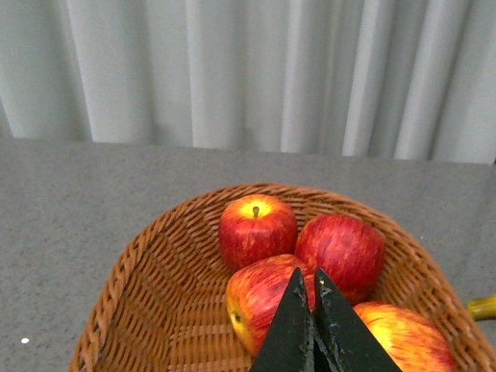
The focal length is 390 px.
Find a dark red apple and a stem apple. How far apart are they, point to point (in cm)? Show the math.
Dark red apple: pixel (341, 252), depth ≈ 27.6 cm
Stem apple: pixel (258, 230), depth ≈ 29.7 cm
Gap across the image ≈ 6.2 cm
Depth gap = 29.7 - 27.6 = 2.1 cm
Total distance = √(gap across the image² + depth gap²) = √(6.2² + 2.1²) = 6.5 cm
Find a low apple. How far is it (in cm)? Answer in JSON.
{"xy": [258, 303], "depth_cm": 24.2}
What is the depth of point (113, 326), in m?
0.239
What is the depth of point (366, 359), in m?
0.068
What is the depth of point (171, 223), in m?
0.329
